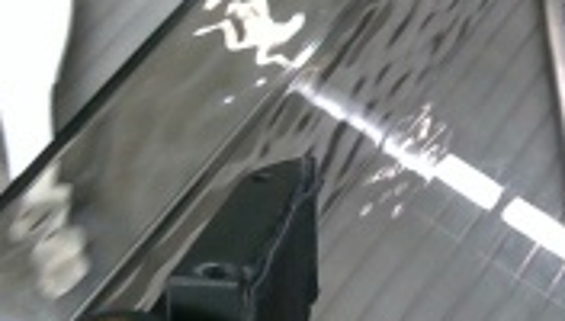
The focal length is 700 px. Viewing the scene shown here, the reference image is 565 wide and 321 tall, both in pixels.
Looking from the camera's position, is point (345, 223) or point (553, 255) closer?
point (553, 255)

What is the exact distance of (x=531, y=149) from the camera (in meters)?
0.21

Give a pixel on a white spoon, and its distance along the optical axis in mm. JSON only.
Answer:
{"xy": [8, 14], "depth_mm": 258}

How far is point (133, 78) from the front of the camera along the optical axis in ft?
0.54

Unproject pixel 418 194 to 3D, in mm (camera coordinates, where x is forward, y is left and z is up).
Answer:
(213, -43, -10)

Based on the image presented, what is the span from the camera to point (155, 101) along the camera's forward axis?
0.18m

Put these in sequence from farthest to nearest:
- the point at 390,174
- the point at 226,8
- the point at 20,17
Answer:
the point at 20,17, the point at 390,174, the point at 226,8

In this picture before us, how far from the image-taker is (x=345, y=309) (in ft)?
0.68

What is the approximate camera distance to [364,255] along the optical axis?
21.1cm

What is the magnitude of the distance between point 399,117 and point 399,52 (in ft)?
0.10

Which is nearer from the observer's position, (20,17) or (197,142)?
(197,142)

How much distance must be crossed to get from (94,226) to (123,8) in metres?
0.11

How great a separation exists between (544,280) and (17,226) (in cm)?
13.7

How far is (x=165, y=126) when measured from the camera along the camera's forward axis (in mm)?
187

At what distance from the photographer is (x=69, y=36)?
0.27 m

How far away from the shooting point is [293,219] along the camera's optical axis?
86mm

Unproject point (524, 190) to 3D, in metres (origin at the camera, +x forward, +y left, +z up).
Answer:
(0.205, -0.074, -0.009)

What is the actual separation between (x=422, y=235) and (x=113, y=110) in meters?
0.10
